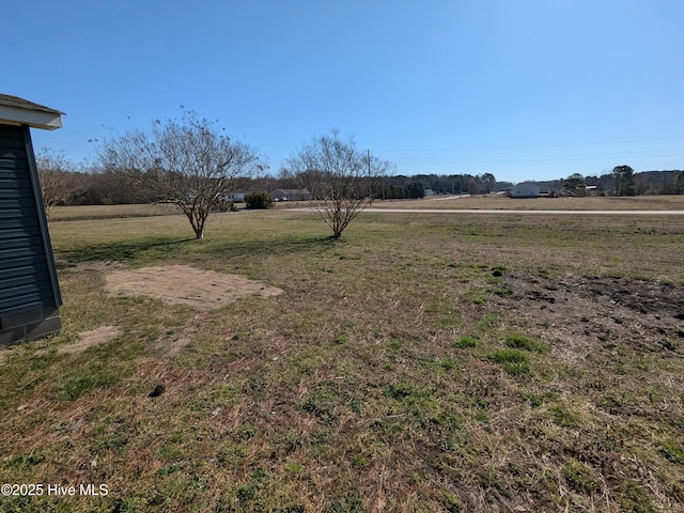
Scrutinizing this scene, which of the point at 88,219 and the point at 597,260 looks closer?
the point at 597,260

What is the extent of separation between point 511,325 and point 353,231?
1145 centimetres

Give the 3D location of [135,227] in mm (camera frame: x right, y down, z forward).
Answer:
(-12023, -1709, 19844)

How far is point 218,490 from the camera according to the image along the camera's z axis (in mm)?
1841

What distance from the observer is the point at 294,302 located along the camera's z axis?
17.2 feet

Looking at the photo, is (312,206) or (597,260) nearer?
(597,260)

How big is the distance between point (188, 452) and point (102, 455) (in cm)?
53

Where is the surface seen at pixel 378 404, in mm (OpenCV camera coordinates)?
(279, 1121, 2586)

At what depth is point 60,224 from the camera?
72.5ft

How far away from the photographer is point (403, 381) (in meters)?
2.90

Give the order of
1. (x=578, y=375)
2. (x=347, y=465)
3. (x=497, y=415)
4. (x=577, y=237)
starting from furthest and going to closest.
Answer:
(x=577, y=237) → (x=578, y=375) → (x=497, y=415) → (x=347, y=465)

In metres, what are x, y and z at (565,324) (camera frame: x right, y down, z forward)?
(2.69, 0.82, 4.10)

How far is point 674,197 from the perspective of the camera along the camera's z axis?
39.6m

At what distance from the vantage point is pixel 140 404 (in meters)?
2.66

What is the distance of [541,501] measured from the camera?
176 centimetres

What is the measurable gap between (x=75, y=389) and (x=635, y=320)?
19.6ft

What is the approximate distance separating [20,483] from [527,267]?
25.6 ft

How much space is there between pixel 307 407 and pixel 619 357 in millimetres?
2972

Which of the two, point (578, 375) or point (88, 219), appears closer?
point (578, 375)

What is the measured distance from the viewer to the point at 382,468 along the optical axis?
1.99 meters

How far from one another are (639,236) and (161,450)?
14.6 metres

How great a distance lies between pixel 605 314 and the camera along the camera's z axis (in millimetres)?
4367

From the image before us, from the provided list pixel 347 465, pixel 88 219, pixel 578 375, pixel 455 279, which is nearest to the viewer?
pixel 347 465
